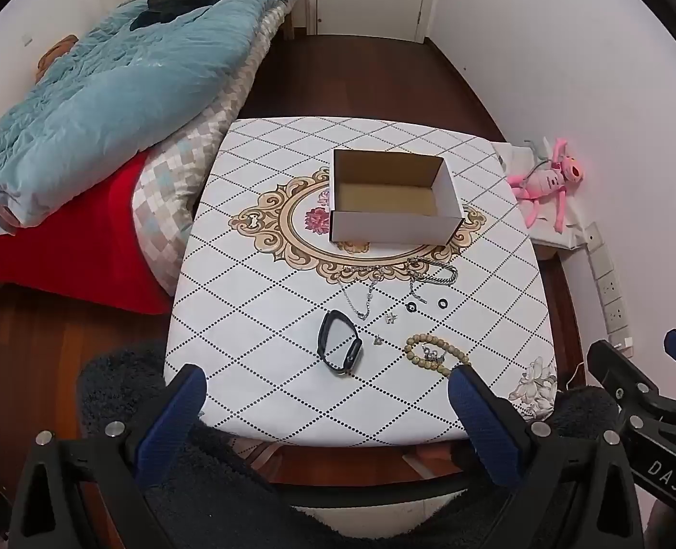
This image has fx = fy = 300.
1. How far from pixel (220,481) is the open cardboard box @ (393,196)?
17.9 in
2. Of the two, the pink plush toy @ (547,179) and the black wristband @ (340,343), which one is farther back?
The pink plush toy
3. How far does the camera sit from the patterned table @ (275,290)?
14.9 in
4. Camera distance of the open cardboard box @ (393,196)?
17.9 in
5. Given pixel (234,127) and pixel (220,481), return the one closer to the camera.
Pixel (220,481)
